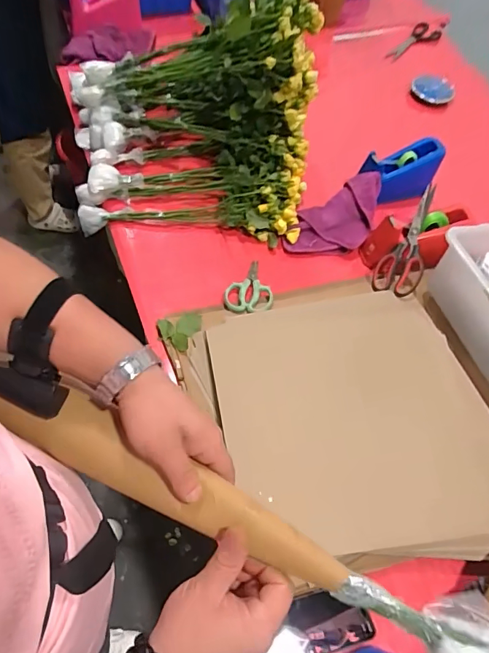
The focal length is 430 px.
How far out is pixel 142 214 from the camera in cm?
99.5

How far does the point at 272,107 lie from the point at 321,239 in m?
0.304

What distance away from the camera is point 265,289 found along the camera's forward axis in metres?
0.912

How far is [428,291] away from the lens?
97.6cm

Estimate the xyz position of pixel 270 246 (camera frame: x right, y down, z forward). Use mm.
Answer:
(46, -165, 1006)

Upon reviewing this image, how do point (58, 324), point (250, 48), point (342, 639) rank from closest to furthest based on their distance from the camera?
point (58, 324), point (342, 639), point (250, 48)

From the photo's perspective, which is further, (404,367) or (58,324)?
(404,367)

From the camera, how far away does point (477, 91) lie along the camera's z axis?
55.65 inches

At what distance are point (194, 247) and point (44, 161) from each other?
1.221 meters

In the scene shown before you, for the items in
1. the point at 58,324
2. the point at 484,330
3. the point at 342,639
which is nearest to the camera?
the point at 58,324

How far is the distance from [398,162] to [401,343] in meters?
0.467

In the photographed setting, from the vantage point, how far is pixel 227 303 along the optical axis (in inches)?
34.74

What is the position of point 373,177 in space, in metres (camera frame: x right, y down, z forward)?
(0.272, -0.315, 1.063)

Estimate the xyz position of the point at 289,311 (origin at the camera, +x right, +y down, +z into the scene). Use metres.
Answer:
(0.078, -0.020, 0.853)

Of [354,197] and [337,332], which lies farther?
[354,197]

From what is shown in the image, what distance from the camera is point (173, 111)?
1.152 meters

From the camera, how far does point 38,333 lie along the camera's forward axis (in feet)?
1.126

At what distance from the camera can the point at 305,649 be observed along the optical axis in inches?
22.47

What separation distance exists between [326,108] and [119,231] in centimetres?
85.2

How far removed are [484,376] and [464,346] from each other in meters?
0.065

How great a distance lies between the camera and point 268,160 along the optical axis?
1044 millimetres

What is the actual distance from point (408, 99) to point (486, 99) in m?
0.200

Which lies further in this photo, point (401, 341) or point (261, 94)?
point (261, 94)
